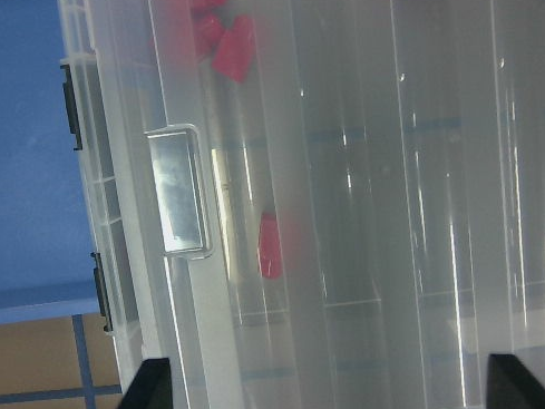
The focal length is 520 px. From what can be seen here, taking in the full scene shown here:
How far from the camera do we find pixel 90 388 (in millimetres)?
563

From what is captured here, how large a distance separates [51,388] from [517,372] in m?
0.548

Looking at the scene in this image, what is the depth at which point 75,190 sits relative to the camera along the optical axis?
507 millimetres

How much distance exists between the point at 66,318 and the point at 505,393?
1.624ft

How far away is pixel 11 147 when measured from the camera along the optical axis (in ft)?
1.634

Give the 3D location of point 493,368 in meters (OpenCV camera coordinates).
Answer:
(0.057, 0.042, 0.134)

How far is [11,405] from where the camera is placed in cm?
57.2

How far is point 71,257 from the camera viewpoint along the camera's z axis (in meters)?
0.526

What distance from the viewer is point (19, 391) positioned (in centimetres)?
56.7

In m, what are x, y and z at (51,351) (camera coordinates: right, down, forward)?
(-0.226, 0.151, 0.552)

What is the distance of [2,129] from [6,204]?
7.2 cm

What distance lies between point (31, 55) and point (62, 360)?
12.09 inches

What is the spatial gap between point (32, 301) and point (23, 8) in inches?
10.82

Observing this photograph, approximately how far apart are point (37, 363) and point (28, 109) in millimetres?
262

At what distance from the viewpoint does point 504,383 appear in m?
0.127

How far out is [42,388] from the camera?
0.566m

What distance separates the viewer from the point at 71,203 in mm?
511

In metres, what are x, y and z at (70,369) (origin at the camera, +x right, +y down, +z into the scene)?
(-0.209, 0.171, 0.558)
